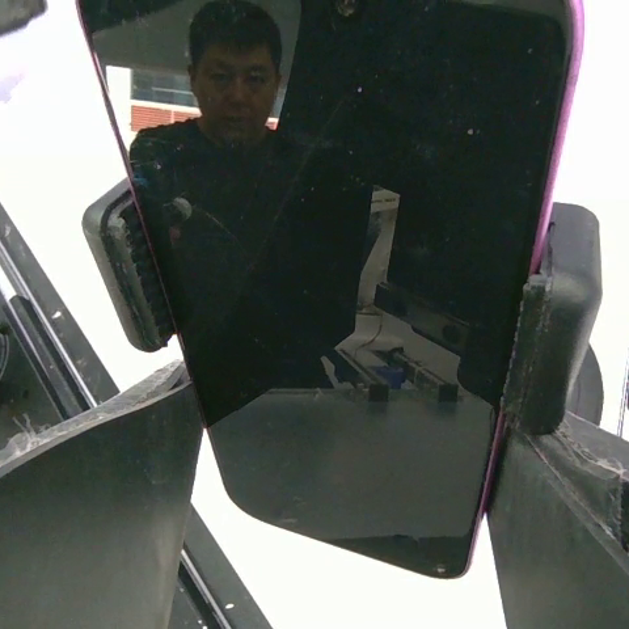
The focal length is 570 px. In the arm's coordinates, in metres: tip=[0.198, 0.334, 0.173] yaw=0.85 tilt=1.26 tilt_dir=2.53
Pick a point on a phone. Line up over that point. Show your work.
Phone: pixel (340, 127)
Where the gripper would land: (340, 381)
Gap right in the picture ≈ 0.027 m
Gap up in the picture ≈ 0.016 m
Picture right, in the arm's axes = (cos(yaw), sin(yaw)) = (cos(0.85), sin(0.85)) = (0.660, 0.751)
Picture up, in the arm's axes = (-sin(yaw), cos(yaw)) = (-0.751, 0.660)
Move = gap right × picture right + gap up × picture up = 0.027 × (0.660, 0.751) + 0.016 × (-0.751, 0.660) = (0.006, 0.031) m
New position = tip + move = (0.198, 0.334) + (0.006, 0.031) = (0.204, 0.365) m
Distance to move = √(0.006² + 0.031²) = 0.032 m
Lined up to begin with (within 0.02 m)? 0.032 ≥ 0.02, so no
